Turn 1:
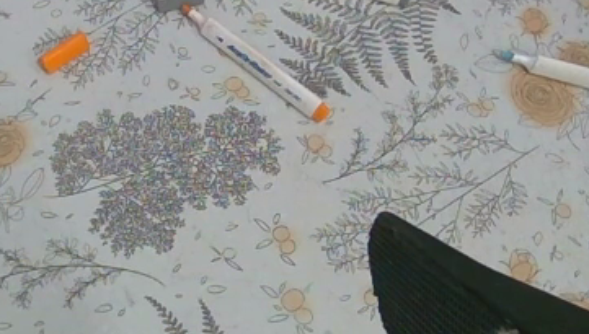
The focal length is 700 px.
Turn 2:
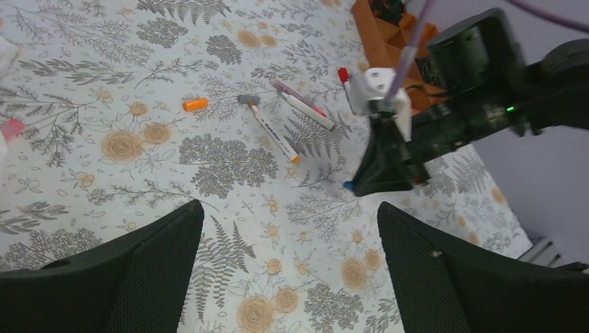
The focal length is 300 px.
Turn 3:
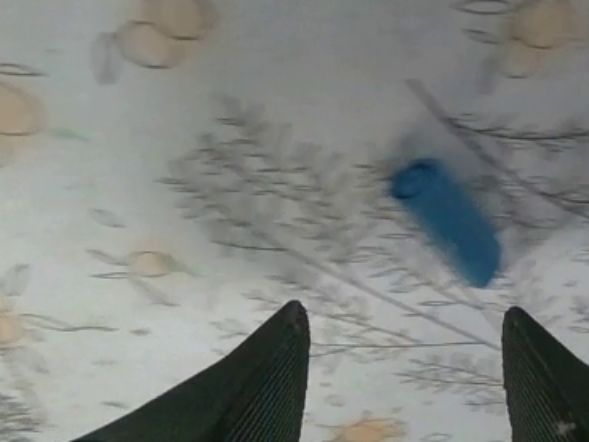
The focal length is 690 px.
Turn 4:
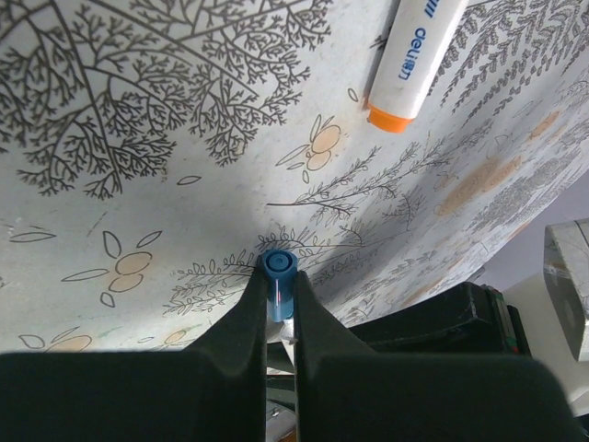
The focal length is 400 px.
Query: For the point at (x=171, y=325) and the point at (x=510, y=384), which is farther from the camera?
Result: the point at (x=171, y=325)
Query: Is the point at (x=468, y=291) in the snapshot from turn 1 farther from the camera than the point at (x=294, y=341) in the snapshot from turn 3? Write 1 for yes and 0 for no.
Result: 0
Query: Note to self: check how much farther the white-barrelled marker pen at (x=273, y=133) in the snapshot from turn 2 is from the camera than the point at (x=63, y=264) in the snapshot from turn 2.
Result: about 35.7 cm
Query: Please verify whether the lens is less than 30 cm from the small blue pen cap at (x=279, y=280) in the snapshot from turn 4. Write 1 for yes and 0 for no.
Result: 1
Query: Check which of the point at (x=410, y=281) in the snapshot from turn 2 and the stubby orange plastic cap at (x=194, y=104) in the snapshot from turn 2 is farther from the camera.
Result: the stubby orange plastic cap at (x=194, y=104) in the snapshot from turn 2
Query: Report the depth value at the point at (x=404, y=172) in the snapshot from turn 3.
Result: about 13.5 cm
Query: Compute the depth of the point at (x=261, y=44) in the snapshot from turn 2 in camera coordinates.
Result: about 51.8 cm
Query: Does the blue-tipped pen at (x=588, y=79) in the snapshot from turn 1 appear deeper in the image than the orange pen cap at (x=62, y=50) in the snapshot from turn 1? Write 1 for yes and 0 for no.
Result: 1
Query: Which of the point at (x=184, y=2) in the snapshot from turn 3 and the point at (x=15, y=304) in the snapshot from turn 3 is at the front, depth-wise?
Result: the point at (x=184, y=2) in the snapshot from turn 3
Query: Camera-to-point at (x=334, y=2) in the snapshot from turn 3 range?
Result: about 11.3 cm
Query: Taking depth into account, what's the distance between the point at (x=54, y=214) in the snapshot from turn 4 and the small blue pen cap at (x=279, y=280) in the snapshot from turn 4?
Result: about 7.7 cm
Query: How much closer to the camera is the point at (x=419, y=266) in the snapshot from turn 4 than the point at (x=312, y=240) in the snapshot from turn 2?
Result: 6.7 cm
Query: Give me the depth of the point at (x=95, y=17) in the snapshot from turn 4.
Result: about 5.4 cm
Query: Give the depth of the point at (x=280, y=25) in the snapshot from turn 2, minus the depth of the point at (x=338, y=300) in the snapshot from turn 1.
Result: 18.3 cm
